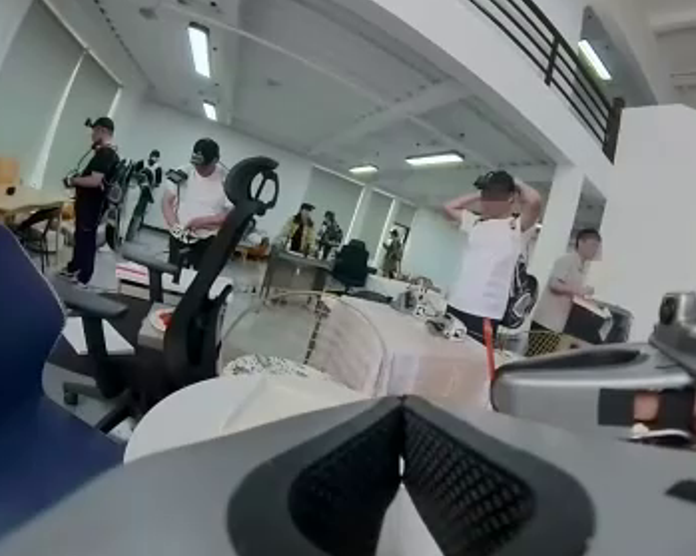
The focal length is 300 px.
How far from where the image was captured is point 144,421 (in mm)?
404

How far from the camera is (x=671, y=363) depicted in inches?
3.87

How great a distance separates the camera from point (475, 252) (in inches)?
60.14

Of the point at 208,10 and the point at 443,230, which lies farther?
the point at 443,230

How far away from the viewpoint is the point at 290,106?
429.3cm

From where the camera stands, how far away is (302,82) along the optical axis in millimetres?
3367

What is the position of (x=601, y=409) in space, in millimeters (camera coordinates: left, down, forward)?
(-113, 64, 104)

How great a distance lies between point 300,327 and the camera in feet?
11.688

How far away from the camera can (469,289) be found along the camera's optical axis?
59.82 inches

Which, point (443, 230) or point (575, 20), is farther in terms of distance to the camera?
point (443, 230)

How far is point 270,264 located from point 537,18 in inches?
170.94

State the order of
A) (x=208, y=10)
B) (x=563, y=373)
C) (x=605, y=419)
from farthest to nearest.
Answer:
(x=208, y=10), (x=563, y=373), (x=605, y=419)

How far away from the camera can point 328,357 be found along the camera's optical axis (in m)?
1.493

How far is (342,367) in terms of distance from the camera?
4.285 feet

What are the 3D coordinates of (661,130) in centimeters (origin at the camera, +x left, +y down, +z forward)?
(-376.5, -178.5, 220.7)

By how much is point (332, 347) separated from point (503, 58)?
238.5cm

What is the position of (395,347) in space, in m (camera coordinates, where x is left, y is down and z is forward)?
(-0.168, 0.254, 1.066)

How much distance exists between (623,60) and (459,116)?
3.326 m

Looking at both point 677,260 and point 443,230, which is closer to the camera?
point 677,260

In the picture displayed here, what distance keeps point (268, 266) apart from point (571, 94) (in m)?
4.383

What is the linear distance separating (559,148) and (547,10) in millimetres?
1661

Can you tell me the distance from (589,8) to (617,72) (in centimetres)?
146.8

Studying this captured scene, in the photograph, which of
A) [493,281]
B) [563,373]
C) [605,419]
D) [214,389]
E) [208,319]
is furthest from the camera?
[493,281]
